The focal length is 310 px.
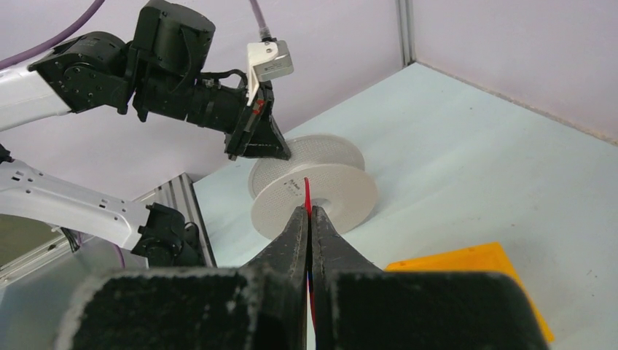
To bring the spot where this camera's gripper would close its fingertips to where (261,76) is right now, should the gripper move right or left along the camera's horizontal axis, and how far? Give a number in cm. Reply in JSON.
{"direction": "left", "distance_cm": 5.4}

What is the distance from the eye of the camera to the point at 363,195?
508mm

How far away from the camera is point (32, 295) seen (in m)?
0.676

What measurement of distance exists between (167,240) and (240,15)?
497 mm

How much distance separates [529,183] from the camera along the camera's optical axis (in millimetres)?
526

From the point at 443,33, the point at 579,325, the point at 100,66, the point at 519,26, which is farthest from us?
the point at 443,33

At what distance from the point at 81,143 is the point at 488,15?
913 mm

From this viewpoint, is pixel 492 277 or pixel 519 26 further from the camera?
pixel 519 26

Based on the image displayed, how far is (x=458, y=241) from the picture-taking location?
0.491 m

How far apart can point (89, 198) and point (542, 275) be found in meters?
0.653

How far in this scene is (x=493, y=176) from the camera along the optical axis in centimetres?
55.8

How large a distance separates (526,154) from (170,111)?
59.4 cm

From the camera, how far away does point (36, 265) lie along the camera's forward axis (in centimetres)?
74.1

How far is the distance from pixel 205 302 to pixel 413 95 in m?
0.827

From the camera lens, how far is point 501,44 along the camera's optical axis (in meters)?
0.645

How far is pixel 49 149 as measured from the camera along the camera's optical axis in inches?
26.27

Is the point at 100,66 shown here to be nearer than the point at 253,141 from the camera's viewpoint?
Yes

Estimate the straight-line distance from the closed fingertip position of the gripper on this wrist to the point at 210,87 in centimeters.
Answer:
27.0

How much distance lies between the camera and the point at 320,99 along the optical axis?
0.893 metres

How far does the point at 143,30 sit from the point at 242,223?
0.419 m

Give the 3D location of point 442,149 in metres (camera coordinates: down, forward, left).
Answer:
(-0.055, 0.636, -0.265)

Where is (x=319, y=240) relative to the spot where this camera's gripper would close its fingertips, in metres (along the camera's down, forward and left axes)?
(0.003, -0.051, -0.003)

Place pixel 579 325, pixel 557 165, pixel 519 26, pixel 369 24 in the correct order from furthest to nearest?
1. pixel 369 24
2. pixel 519 26
3. pixel 557 165
4. pixel 579 325

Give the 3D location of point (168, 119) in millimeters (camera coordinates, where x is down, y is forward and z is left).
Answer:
(-134, 741, 339)

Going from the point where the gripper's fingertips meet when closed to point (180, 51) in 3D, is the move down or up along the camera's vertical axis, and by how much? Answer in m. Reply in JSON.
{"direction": "up", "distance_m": 0.144}

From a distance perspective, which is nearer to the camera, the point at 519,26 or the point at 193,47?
the point at 193,47

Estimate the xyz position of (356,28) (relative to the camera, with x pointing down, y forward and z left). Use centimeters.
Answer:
(-38.8, 82.2, -11.7)
